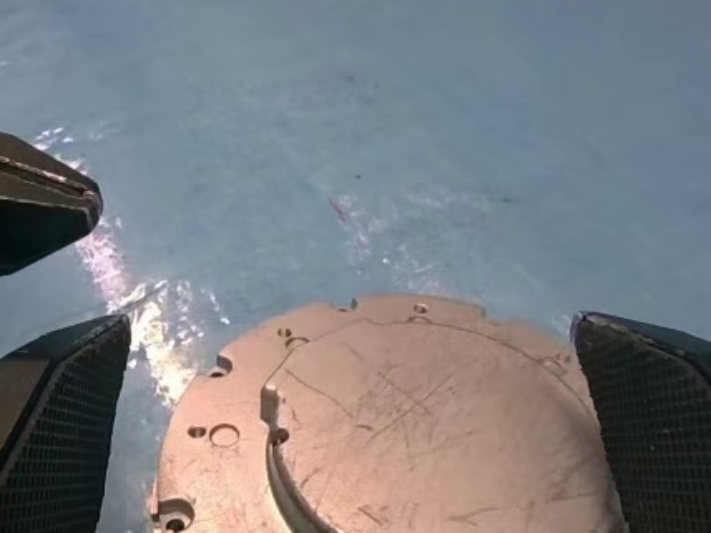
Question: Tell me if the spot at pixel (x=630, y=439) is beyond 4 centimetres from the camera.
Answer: yes

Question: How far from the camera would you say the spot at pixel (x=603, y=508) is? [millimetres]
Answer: about 93 millimetres

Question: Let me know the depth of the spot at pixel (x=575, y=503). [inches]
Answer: about 4 inches

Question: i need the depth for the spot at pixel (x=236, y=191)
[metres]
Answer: about 0.24 metres

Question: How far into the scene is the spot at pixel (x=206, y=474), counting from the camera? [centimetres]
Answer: about 10 centimetres

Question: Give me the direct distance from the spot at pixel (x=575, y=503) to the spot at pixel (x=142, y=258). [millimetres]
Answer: about 166 millimetres

